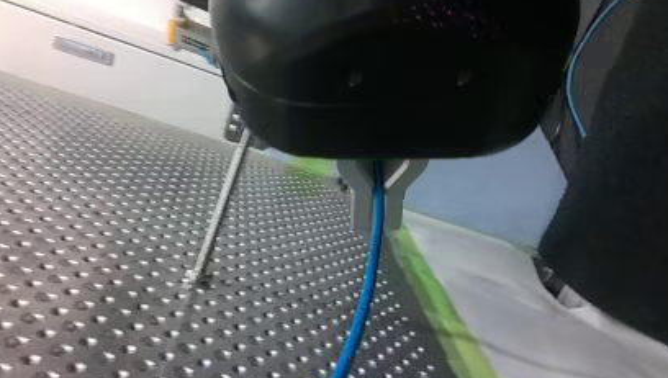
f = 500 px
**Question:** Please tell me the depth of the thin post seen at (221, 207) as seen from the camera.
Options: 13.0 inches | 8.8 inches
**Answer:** 13.0 inches

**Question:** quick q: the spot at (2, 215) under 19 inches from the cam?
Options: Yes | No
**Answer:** Yes

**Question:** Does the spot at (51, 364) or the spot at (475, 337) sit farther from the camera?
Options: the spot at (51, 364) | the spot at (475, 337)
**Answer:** the spot at (475, 337)

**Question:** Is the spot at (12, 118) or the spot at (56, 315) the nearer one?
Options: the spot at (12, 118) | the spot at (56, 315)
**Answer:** the spot at (56, 315)

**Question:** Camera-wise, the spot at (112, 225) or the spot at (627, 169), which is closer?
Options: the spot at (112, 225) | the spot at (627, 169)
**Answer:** the spot at (112, 225)

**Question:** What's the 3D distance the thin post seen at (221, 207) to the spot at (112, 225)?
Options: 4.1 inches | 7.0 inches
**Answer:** 4.1 inches

